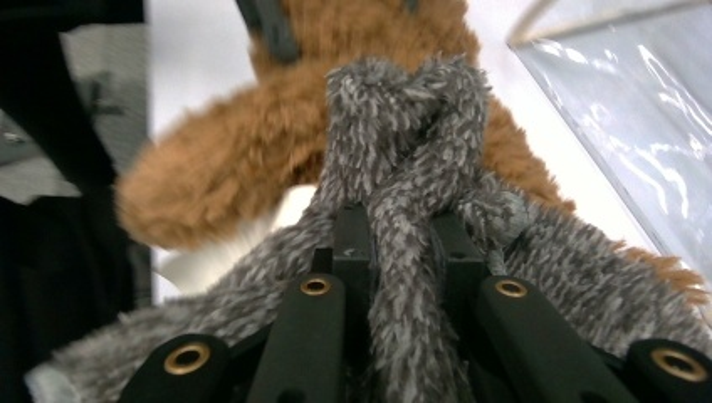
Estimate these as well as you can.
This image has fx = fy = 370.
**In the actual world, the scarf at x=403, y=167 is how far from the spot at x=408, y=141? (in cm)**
0.9 centimeters

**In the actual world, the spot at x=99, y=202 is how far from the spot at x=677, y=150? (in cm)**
49.8 centimeters

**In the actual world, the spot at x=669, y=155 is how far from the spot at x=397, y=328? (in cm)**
28.2 centimeters

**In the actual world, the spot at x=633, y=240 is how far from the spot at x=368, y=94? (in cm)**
21.1 centimeters

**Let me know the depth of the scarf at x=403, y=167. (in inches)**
4.1 inches

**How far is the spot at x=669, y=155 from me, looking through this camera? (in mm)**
251 millimeters

